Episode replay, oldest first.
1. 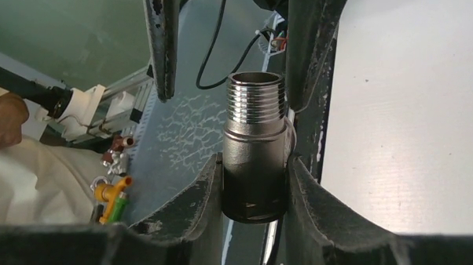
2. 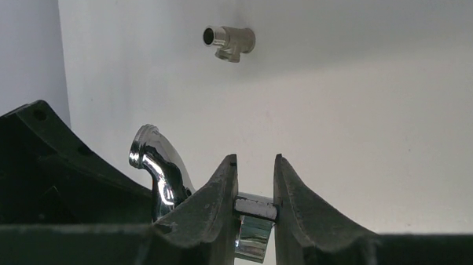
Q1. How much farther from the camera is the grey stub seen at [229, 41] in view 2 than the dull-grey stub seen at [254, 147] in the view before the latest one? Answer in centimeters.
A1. 21.4 cm.

